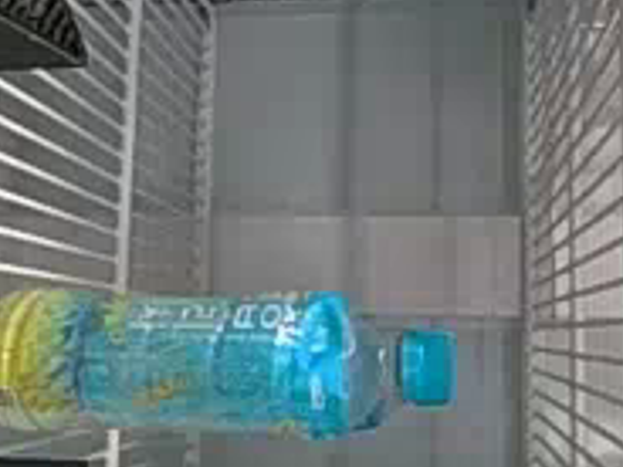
> Between the spot at (x=336, y=221) and the spot at (x=380, y=21), what's the distance? Give it in millimetres. Roughly is fine.
183
> Find a blue-capped bottle. Give the pixel, then the depth in millimetres.
(x=194, y=363), 303 mm
